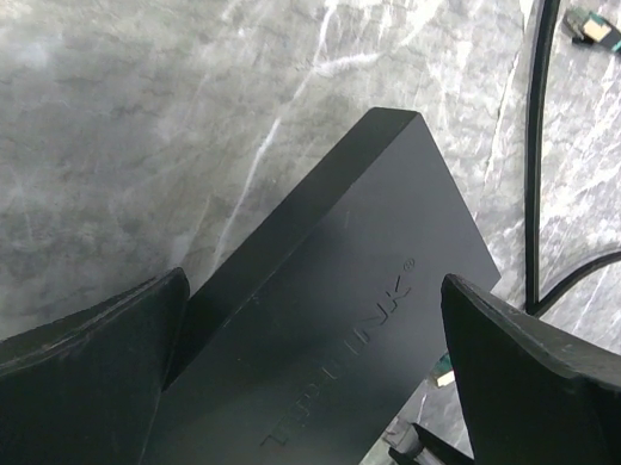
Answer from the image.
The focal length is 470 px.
How much further away from here is the point at (575,23) than the point at (98,450)?
1. 33.2 cm 2. 20.1 cm 3. 12.2 cm
Answer:
3. 12.2 cm
How much further away from here is the point at (527,272) than the point at (283,409)?
1. 11.0 cm 2. 19.1 cm
Answer:
1. 11.0 cm
How much further away from here is the point at (417,333) than the point at (195,105)?
1. 4.6 cm 2. 20.7 cm 3. 9.8 cm 4. 2.2 cm
Answer:
1. 4.6 cm
distance from camera to the point at (32,31)?
1. 11.5 cm 2. 5.3 cm 3. 2.4 cm
Answer:
1. 11.5 cm
How much distance lies between the point at (195,105) and the point at (575,23), point to point?
1. 19.5 cm 2. 40.2 cm 3. 28.0 cm
Answer:
1. 19.5 cm
